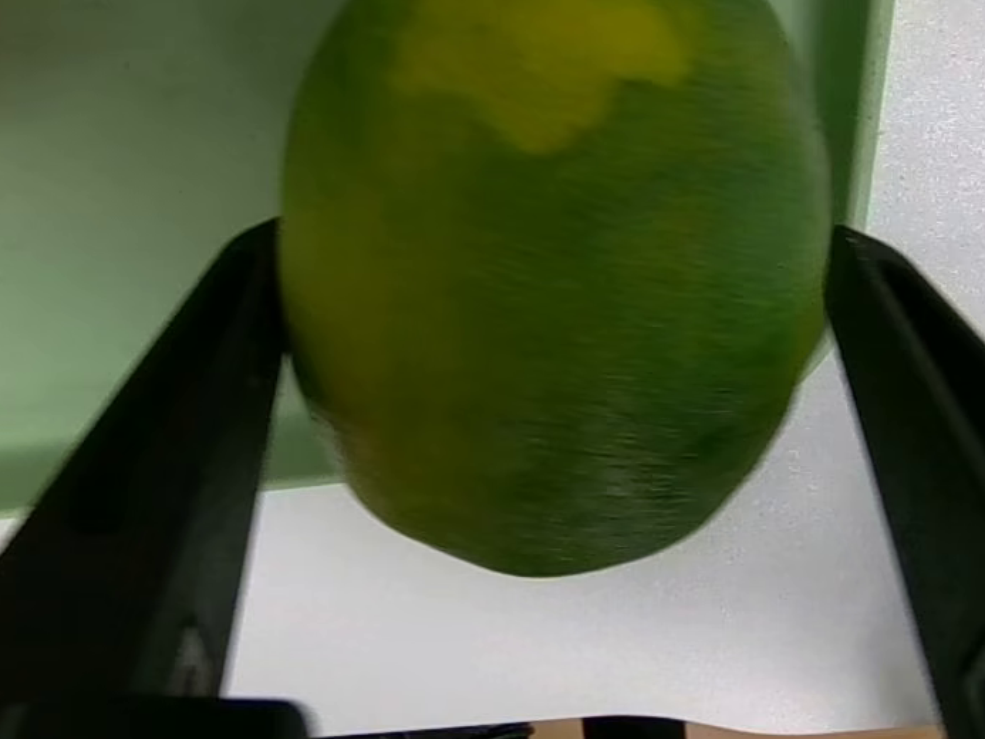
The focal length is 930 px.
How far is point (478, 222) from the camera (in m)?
0.090
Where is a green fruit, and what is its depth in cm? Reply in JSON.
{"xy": [556, 184], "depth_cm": 8.8}
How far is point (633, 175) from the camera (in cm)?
8.8
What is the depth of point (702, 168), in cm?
8.9
